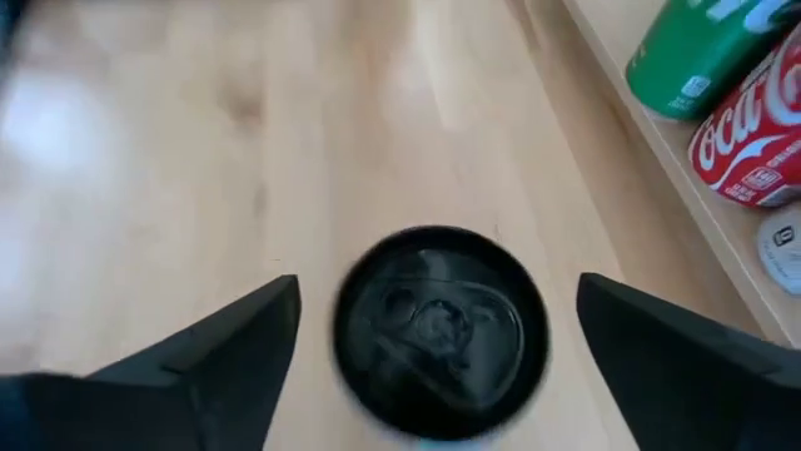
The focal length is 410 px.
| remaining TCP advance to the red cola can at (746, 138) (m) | 0.113 |
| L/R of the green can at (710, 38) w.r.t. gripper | right |
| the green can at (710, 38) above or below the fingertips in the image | above |
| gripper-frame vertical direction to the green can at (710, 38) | up |
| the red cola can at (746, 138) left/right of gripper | right |
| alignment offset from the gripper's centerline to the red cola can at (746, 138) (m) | right by 0.166 and up by 0.025 |
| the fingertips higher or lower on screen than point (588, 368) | higher |
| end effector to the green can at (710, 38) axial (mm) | 140 |
